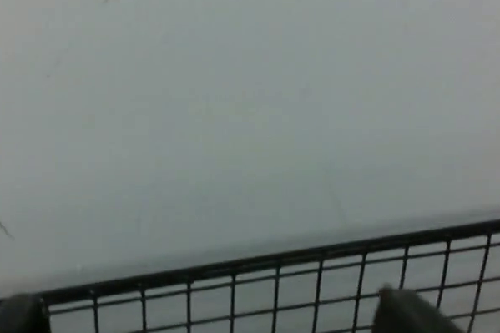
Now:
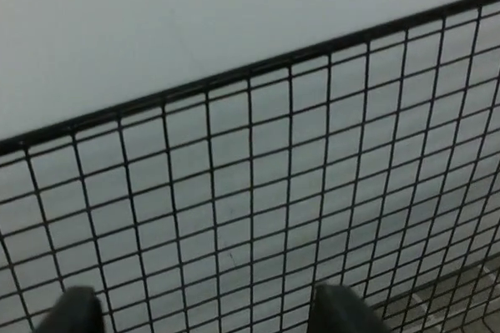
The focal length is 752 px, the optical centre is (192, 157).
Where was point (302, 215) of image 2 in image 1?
out of view
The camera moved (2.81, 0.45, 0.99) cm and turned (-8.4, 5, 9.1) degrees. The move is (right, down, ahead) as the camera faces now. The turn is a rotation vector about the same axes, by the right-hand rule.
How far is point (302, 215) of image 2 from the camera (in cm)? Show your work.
Same point in image 1: out of view, so can't triangulate
Estimated depth ≈ 35.0 cm
